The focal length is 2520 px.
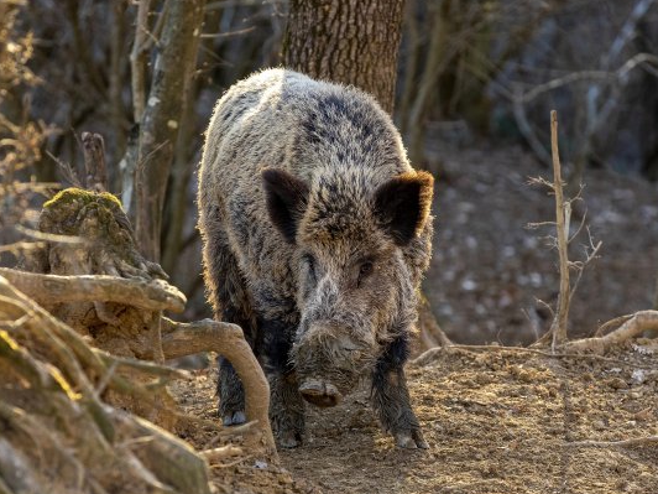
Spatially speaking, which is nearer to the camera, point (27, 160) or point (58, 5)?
point (27, 160)

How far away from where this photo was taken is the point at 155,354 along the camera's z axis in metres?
10.9

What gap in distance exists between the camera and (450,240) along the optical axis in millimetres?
37106

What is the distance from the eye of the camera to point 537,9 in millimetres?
35479

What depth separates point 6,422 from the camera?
813 cm

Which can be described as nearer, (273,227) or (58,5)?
(273,227)

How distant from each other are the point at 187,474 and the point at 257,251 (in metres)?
5.51

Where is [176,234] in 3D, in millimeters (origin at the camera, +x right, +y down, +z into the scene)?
(-1656, -134, 27380)

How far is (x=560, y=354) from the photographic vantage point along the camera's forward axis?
15.9 m

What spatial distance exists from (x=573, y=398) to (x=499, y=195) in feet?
84.5

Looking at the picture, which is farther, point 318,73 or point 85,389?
point 318,73

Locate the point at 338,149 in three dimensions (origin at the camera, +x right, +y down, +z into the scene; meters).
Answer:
(0.05, -0.53, 13.74)

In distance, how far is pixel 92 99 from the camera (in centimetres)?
2966

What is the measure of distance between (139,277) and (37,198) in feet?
75.1

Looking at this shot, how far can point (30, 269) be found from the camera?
1135 centimetres

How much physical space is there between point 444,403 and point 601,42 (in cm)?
3217

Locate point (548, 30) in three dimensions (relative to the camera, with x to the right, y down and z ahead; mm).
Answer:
(4208, -4149, 48348)

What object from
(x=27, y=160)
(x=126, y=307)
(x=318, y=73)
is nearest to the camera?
(x=27, y=160)

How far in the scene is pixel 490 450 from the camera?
13.0 m

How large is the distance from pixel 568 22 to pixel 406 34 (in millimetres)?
8403

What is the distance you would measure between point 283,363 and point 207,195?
162 cm

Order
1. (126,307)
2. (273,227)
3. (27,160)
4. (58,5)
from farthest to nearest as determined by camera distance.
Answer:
(58,5) → (273,227) → (126,307) → (27,160)

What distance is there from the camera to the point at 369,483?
39.4 ft
